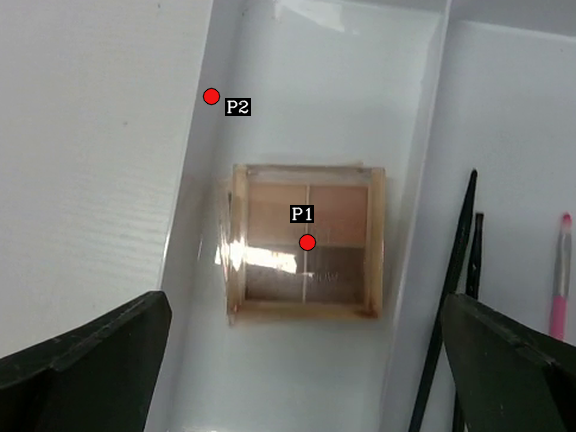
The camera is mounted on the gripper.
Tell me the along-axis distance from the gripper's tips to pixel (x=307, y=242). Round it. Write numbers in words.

Five centimetres.

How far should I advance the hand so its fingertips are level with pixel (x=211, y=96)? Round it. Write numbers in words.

Eleven centimetres.

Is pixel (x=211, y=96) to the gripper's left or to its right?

Left.

